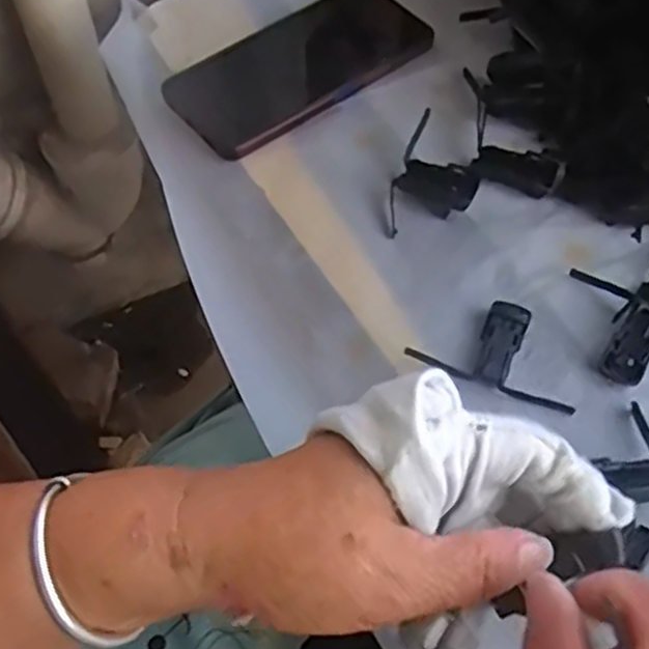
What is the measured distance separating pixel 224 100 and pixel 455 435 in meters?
0.313

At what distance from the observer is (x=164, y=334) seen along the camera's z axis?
916mm

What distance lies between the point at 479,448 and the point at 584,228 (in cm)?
23.2

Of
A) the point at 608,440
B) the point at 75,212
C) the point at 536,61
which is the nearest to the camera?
the point at 608,440

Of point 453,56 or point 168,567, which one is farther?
point 453,56

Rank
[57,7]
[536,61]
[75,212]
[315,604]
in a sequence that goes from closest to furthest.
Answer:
[315,604]
[536,61]
[57,7]
[75,212]

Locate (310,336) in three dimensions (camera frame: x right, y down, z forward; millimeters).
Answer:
(-7, 6, 415)

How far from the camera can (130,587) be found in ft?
0.791

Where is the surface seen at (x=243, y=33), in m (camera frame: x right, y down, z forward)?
(-0.052, -0.188, 0.523)

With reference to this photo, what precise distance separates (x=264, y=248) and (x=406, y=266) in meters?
0.081

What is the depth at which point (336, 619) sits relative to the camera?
8.91 inches

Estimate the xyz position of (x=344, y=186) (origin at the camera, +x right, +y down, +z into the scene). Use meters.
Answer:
(0.012, -0.078, 0.454)

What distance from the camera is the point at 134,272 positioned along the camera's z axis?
36.82 inches

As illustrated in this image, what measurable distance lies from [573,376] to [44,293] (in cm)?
67.5

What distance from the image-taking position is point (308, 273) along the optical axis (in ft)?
1.407

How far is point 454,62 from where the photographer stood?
1.669 ft

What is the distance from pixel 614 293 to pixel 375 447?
8.76 inches

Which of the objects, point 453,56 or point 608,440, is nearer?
point 608,440

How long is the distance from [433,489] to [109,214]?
56.6 cm

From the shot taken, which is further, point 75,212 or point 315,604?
point 75,212

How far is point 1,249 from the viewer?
0.697 m

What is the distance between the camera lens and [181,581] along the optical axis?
23.7cm

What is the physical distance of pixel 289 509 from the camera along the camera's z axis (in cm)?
23.0
